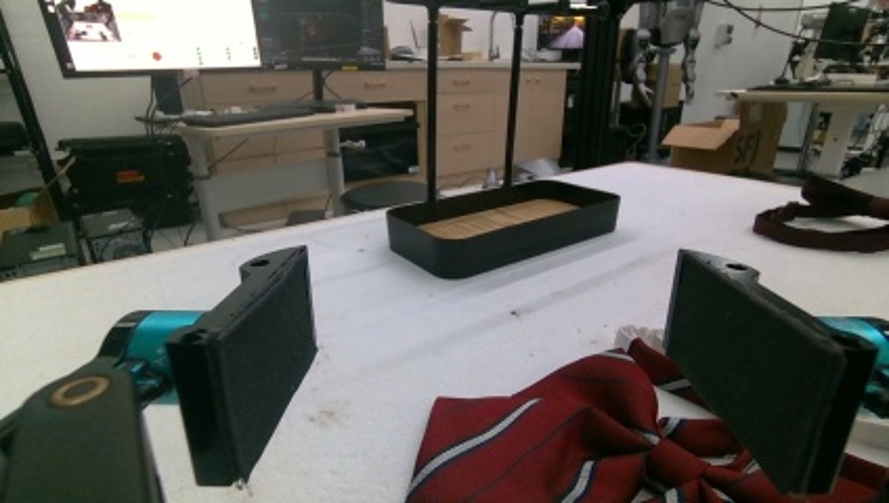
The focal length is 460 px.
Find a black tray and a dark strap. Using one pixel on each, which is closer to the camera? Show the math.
Black tray: pixel (456, 254), depth ~ 31.3 cm
Dark strap: pixel (837, 202), depth ~ 42.0 cm
Comparison: 31.3 < 42.0
Answer: black tray
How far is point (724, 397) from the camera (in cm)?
8.1
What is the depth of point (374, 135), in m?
2.736
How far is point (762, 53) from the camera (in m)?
3.498
